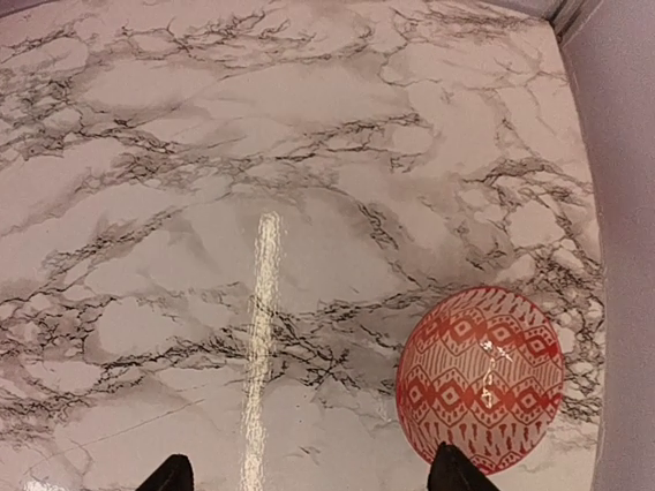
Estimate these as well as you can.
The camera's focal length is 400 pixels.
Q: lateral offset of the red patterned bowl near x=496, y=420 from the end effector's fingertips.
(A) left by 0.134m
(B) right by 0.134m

B

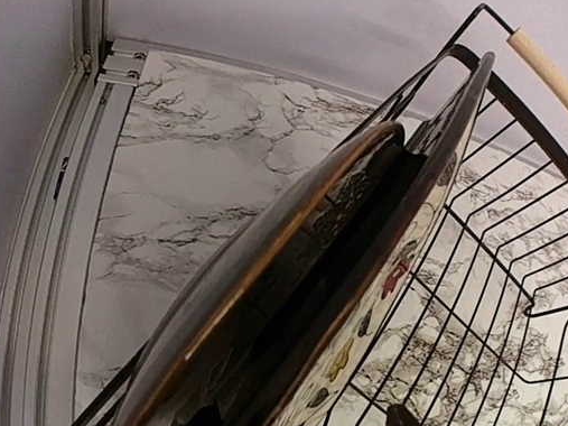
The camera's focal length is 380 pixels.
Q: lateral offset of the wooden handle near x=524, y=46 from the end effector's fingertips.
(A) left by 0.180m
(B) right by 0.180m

B

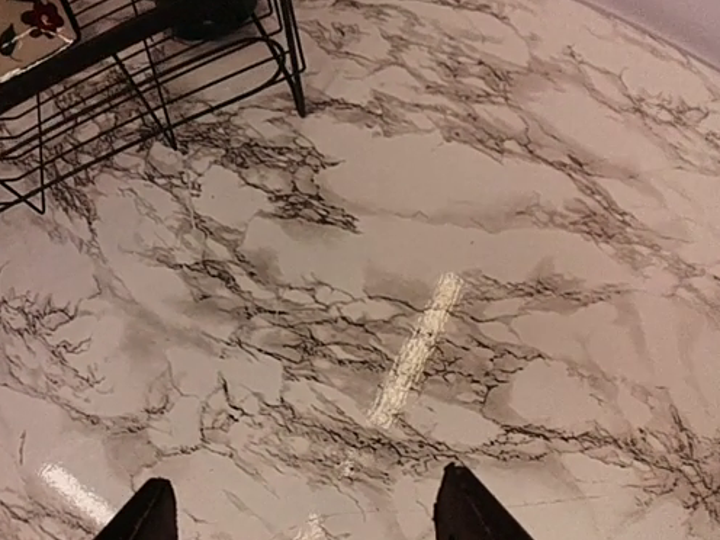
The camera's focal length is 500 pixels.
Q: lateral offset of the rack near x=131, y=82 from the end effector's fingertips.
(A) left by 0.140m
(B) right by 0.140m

A

